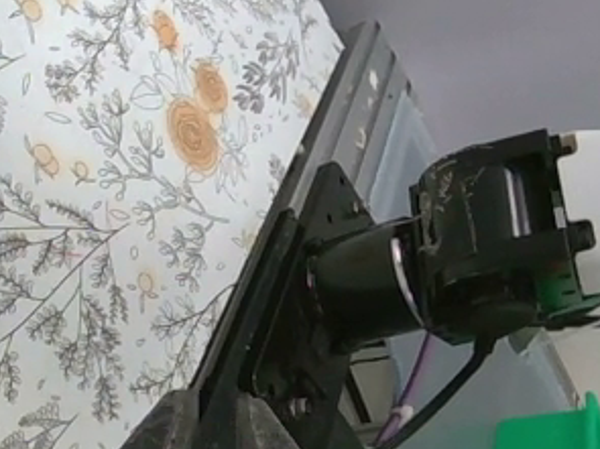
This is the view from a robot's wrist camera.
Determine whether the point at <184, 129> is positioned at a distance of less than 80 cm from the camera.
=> Yes.
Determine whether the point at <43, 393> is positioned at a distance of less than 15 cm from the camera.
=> No.
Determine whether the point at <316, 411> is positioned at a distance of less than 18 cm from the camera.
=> No.
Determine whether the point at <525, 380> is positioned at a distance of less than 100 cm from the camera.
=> Yes.
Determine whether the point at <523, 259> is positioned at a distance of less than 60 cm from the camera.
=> Yes.
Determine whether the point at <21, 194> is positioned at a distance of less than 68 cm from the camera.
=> Yes.
